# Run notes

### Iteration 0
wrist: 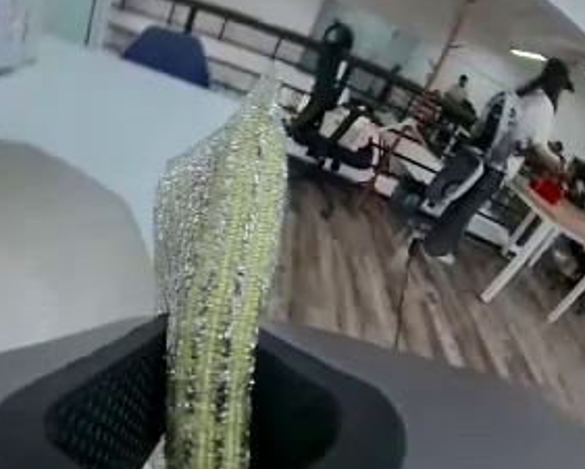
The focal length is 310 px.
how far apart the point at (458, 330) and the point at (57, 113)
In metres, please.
2.09 meters
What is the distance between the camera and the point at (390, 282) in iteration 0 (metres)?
1.88 meters
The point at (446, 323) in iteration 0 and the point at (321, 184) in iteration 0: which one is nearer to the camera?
The point at (446, 323) in iteration 0

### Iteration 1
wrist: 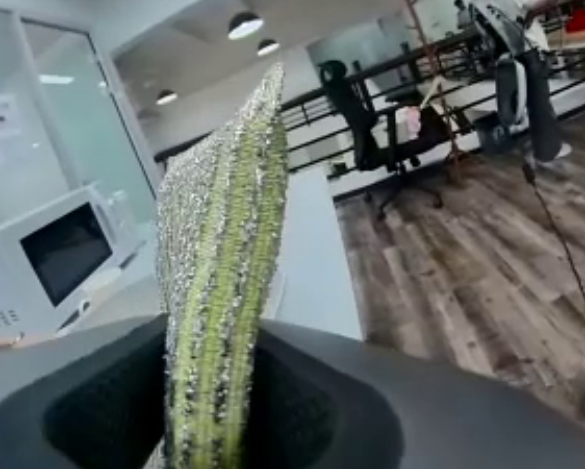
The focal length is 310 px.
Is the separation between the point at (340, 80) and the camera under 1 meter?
No
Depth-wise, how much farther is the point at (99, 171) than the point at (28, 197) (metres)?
0.62 meters
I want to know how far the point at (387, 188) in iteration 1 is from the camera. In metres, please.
2.60 meters
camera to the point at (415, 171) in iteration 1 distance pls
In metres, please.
2.52 meters
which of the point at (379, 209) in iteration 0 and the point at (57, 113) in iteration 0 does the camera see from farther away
The point at (379, 209) in iteration 0
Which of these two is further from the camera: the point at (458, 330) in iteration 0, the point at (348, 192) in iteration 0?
The point at (348, 192) in iteration 0
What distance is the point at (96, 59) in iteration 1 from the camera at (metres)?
2.03 meters
